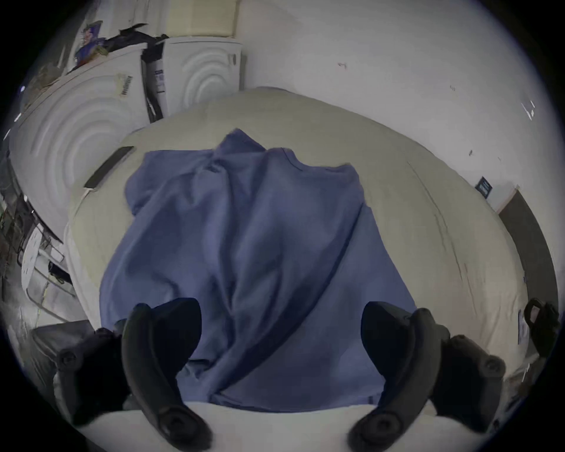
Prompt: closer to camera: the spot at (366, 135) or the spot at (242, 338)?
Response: the spot at (242, 338)

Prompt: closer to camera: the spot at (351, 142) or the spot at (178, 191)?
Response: the spot at (178, 191)

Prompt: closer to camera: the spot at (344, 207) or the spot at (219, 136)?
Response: the spot at (344, 207)

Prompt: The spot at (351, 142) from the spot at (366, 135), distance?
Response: 0.152 m

